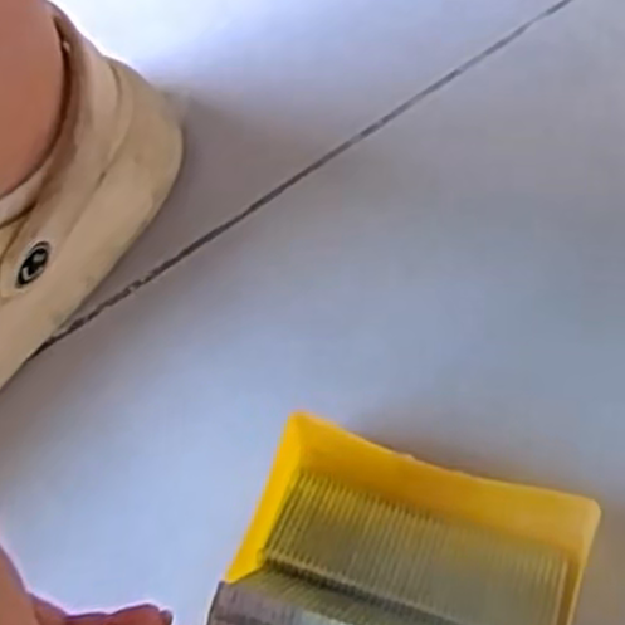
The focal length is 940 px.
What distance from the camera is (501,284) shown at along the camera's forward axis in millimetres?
346

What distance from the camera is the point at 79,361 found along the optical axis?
340mm

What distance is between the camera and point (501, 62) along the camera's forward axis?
38.8 centimetres

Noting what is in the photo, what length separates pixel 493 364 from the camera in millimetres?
328

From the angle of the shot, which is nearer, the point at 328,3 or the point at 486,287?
the point at 486,287

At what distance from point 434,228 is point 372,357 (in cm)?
6.1

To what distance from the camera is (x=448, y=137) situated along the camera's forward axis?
37.5cm

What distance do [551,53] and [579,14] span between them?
27mm

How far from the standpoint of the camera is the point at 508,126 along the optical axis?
379mm

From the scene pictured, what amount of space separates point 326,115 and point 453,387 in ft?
0.43

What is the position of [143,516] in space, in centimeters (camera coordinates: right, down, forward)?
(-4.9, 5.9, 30.6)

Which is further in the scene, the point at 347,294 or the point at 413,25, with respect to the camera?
the point at 413,25

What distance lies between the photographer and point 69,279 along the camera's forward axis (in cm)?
33.7

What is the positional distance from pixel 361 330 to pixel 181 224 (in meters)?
0.08

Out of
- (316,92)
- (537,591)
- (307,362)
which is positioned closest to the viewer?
(537,591)

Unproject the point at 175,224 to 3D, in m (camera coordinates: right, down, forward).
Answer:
(-0.051, -0.034, 0.361)

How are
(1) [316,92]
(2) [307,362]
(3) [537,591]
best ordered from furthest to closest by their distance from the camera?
(1) [316,92]
(2) [307,362]
(3) [537,591]

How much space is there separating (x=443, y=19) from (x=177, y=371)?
19.3 cm

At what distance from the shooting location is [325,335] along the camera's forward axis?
332mm

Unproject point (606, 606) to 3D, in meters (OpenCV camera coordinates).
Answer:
(0.086, 0.084, 0.280)

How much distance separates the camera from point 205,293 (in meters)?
0.35

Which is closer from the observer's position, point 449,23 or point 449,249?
point 449,249

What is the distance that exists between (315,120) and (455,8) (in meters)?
0.09
